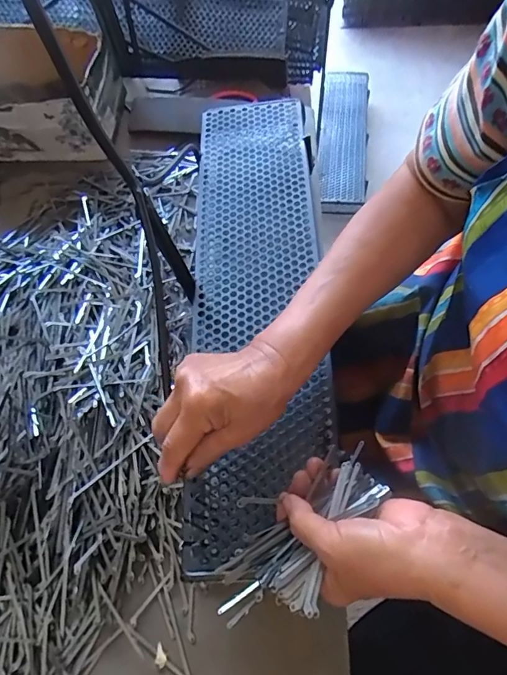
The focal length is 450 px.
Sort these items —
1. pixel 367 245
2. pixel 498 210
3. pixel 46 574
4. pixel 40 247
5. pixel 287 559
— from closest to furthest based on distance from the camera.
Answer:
pixel 498 210, pixel 287 559, pixel 367 245, pixel 46 574, pixel 40 247

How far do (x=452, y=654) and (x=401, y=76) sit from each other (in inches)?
70.87

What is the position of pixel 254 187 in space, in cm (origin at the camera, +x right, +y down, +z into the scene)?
(0.1, -19.2, 57.7)

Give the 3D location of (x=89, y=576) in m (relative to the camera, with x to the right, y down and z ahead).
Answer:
(-0.161, 0.236, 0.446)

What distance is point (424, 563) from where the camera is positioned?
0.277 m

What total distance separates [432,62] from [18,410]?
71.77 inches

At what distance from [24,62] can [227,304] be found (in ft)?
2.152

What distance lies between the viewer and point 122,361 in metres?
0.519

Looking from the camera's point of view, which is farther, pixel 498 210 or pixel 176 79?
pixel 176 79

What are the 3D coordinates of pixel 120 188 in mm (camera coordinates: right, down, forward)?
(-205, -230, 698)

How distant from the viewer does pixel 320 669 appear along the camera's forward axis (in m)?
0.413

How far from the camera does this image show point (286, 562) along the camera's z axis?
1.056ft

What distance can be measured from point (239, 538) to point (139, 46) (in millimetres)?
828

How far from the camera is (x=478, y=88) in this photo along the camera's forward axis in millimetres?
298

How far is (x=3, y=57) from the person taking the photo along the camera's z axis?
0.770 m

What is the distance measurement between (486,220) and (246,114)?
0.446 m

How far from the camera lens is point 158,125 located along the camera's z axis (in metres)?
0.750

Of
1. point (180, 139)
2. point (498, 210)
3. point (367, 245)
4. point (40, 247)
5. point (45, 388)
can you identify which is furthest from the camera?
point (180, 139)

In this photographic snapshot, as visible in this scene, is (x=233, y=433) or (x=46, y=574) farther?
(x=46, y=574)

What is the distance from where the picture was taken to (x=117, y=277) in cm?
60.2

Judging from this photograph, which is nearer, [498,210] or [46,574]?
[498,210]

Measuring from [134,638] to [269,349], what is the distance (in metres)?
0.302

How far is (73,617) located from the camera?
43.0 centimetres
